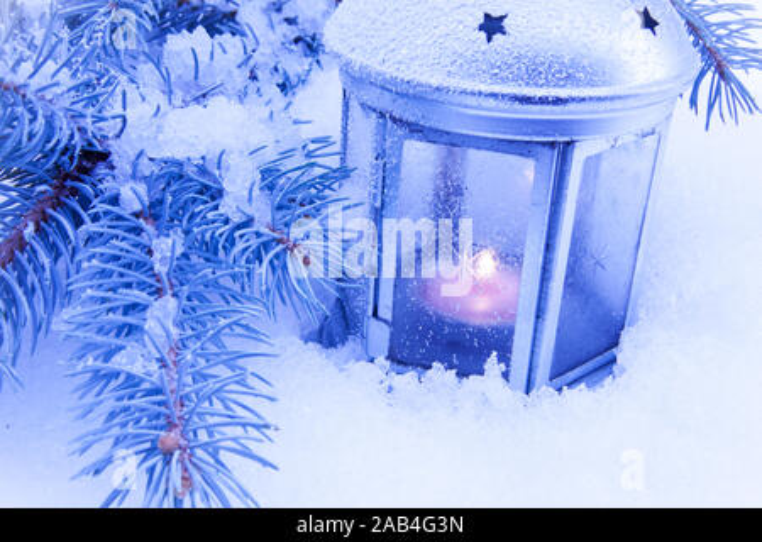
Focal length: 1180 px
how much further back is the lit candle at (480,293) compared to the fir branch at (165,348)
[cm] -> The camera's distance to the lit candle at (480,293) is greater than its distance to the fir branch at (165,348) by 12.7 centimeters.
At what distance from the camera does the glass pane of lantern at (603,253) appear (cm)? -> The glass pane of lantern at (603,253) has a depth from the camera of 50.1 centimeters.
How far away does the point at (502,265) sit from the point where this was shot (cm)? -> The z-distance from the camera to the point at (502,265) is 50.7 centimeters.
